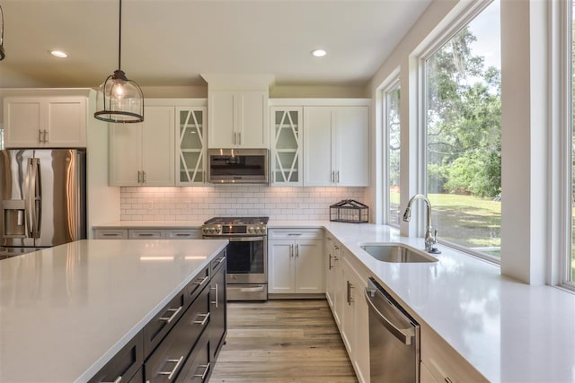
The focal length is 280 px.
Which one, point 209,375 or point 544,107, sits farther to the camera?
point 209,375

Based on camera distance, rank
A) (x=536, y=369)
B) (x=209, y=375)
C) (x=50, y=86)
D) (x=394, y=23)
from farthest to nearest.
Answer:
(x=50, y=86), (x=394, y=23), (x=209, y=375), (x=536, y=369)

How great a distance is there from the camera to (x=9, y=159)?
9.73 feet

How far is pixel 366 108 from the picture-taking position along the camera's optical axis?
358cm

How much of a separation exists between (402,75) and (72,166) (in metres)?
3.51

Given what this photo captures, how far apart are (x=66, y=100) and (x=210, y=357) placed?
10.3 feet

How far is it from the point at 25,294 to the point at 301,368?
70.0 inches

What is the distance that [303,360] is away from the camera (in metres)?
2.21

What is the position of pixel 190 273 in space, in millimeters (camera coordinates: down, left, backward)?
(433, 516, -1481)

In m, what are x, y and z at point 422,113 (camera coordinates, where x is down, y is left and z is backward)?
(-0.68, -1.18, -2.45)

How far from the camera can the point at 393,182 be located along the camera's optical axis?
3.24 metres

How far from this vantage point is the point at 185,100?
3.51 metres

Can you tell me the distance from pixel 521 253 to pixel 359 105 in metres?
2.65

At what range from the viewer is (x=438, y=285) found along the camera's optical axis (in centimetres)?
126

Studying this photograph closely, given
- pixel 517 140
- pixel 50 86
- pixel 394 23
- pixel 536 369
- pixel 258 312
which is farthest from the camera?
pixel 50 86

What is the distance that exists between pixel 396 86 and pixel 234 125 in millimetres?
1924

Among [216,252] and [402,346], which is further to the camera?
[216,252]

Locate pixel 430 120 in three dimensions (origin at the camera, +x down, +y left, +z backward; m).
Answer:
(-0.60, -1.20, -2.35)

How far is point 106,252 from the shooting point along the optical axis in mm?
1898

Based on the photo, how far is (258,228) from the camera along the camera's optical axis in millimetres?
3236

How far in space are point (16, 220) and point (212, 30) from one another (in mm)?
2868

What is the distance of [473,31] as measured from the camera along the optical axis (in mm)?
1806

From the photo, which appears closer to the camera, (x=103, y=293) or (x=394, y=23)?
(x=103, y=293)
